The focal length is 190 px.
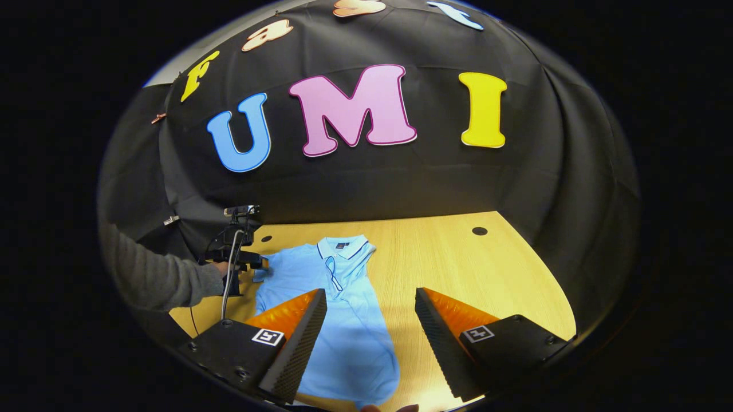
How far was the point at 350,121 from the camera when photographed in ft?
1.601

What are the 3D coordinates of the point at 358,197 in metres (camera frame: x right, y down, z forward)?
(-0.029, -0.057, 0.658)

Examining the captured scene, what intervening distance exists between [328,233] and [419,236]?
1.084 ft

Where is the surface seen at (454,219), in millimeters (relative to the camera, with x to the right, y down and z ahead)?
(318, 35, 616)

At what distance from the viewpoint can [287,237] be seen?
691mm

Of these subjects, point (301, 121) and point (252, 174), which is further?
point (252, 174)

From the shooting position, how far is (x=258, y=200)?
703 millimetres

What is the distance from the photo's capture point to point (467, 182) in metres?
0.564

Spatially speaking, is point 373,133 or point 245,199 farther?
point 245,199

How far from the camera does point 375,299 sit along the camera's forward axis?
1.136 ft

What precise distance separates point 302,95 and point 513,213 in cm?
93.3

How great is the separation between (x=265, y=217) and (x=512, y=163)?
1.060 metres

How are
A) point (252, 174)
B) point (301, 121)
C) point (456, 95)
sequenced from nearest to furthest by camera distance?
point (456, 95) → point (301, 121) → point (252, 174)

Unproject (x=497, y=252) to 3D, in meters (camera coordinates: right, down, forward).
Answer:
(0.353, 0.127, 0.394)

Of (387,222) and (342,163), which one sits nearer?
(342,163)

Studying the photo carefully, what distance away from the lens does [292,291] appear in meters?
0.396

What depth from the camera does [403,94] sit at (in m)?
0.424

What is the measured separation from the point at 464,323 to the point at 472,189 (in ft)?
2.011

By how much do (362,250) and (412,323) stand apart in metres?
0.303

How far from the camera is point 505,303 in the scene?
0.794 feet

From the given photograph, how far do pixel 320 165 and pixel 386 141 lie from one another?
23.2 centimetres

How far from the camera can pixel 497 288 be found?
28.8 cm

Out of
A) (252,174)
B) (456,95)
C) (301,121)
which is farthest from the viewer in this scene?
(252,174)
